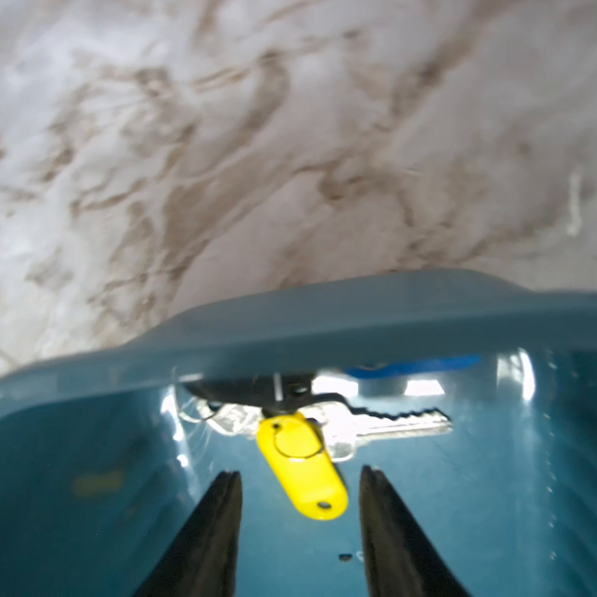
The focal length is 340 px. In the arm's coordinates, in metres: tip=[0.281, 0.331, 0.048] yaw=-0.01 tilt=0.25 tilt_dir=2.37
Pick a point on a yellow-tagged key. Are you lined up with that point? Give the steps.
Yellow-tagged key: at (290, 442)
Going straight down, the gripper lands at: (315, 431)
Error right in the picture ≈ -0.009 m
Error up in the picture ≈ -0.006 m
Picture right, in the arm's axes = (cos(yaw), sin(yaw)) = (cos(-0.01), sin(-0.01)) = (1.000, -0.010)
Picture up, in the arm's axes = (-sin(yaw), cos(yaw)) = (0.010, 1.000)
Move = error right · picture right + error up · picture up = -0.009 · (1.000, -0.010) + (-0.006) · (0.010, 1.000) = (-0.009, -0.006) m
Target = tip + move = (0.281, 0.331) + (-0.009, -0.006) = (0.272, 0.325) m
Length of the move = √((-0.009)² + (-0.006)²) = 0.011 m
Lined up (within 0.02 m)? 0.011 < 0.02, so yes
